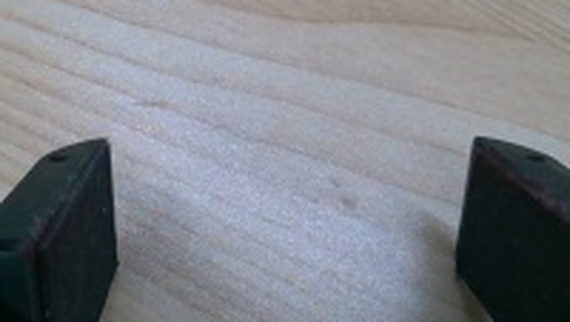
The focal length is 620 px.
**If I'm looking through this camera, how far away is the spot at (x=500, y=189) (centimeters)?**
8.7 centimeters.

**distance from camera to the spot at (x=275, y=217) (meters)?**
0.117 meters.

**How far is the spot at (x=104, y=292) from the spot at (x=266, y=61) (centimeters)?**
5.9 centimeters.

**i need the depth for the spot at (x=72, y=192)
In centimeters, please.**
7.7 centimeters.

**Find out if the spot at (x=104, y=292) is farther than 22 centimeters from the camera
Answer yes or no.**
No.

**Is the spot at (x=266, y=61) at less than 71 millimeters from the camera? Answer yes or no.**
No.

